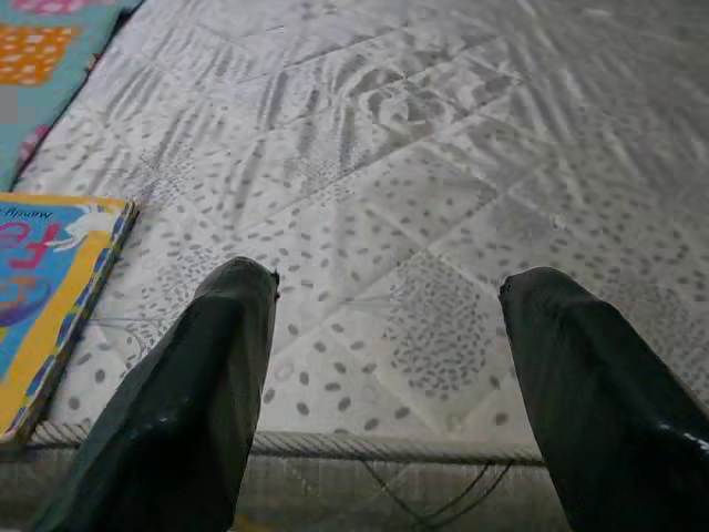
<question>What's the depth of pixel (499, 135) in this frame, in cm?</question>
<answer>Around 42.0 centimeters.</answer>
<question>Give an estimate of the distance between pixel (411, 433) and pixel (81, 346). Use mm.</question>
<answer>Just about 187 millimeters.</answer>
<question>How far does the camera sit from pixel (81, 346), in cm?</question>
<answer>Maybe 25.3 centimeters.</answer>
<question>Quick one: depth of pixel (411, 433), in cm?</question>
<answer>Roughly 23.1 centimeters from the viewpoint.</answer>
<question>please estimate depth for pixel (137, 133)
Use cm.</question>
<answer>Estimated at 39.2 centimeters.</answer>
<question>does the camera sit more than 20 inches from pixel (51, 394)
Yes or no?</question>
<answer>no</answer>
